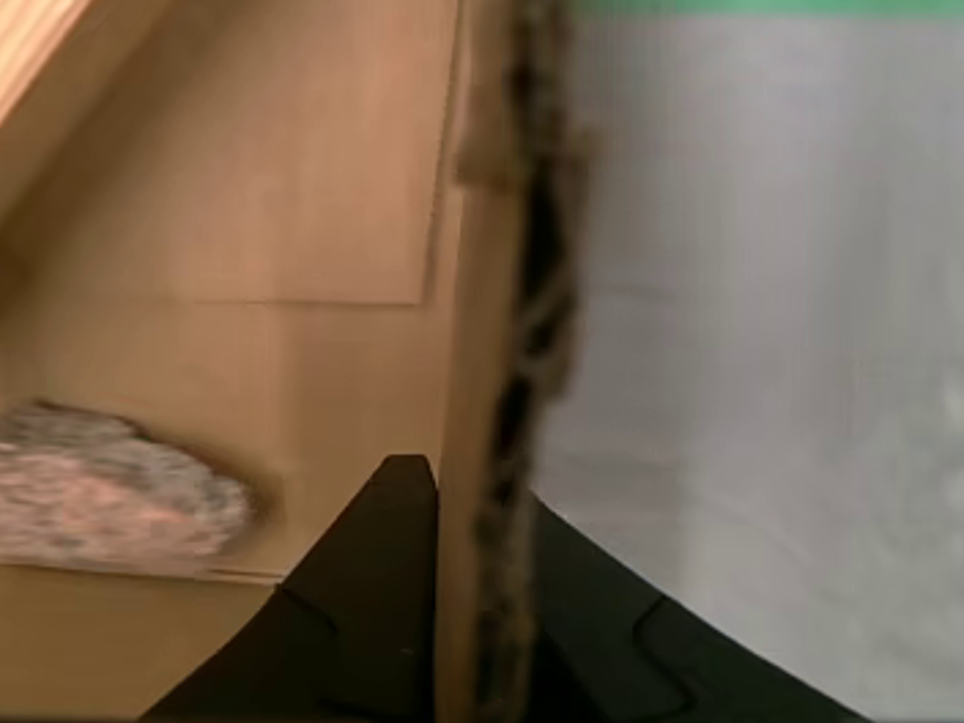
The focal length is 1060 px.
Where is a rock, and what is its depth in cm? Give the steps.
Position in the image: (61, 483)
Opposite edges: (90, 566), (111, 417)
Size in the image = sqrt((111 - 90)^2 + (566 - 417)^2) = 150 px
True size: about 3.3 cm
Depth = focal length * true size / size in the image = 1060 * 3.3 / 150 = 23.3 cm
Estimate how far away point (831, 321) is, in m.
0.206
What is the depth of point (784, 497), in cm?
21.6
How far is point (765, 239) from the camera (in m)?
0.203
